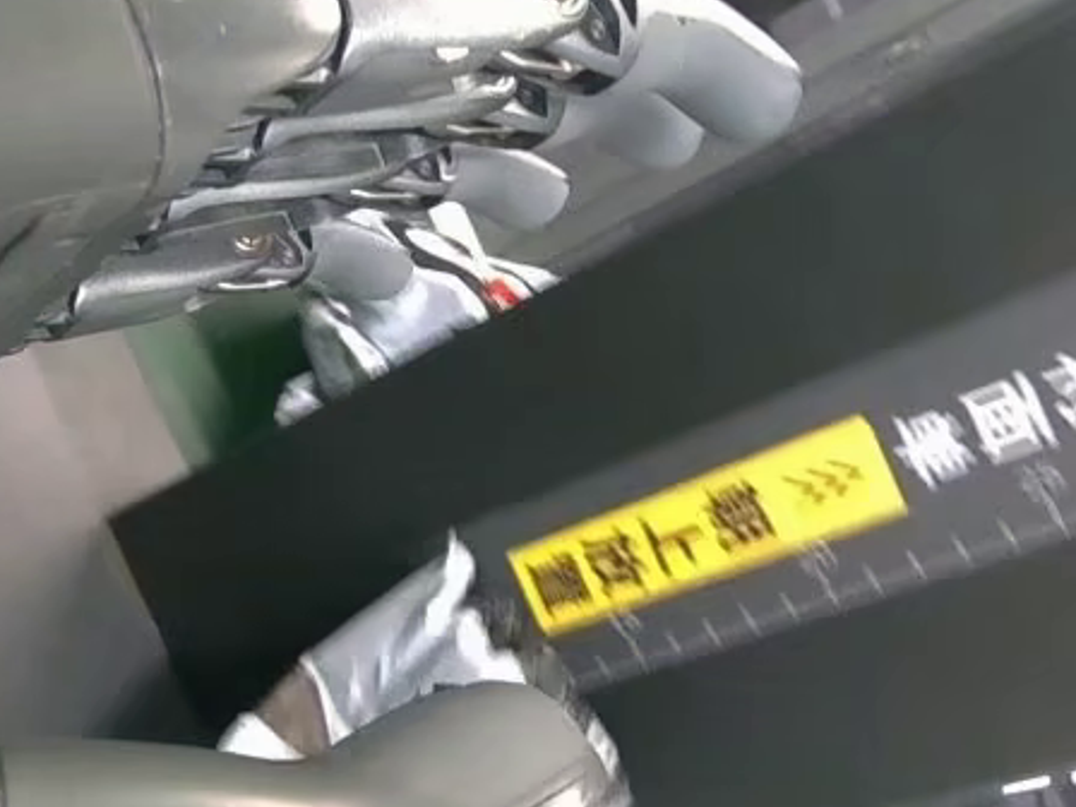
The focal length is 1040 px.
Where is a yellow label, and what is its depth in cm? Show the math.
Location: (805, 493)
Endpoints: (526, 597), (888, 463)
Size in pixels = √((888 - 526)² + (597 - 463)²) = 386 px
Physical size ≈ 9.7 cm
Depth = focal length × physical size / size in pixels = 1040 × 9.7 / 386 = 26.1 cm
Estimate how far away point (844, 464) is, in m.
0.24
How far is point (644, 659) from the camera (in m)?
0.27
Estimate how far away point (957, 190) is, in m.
0.22
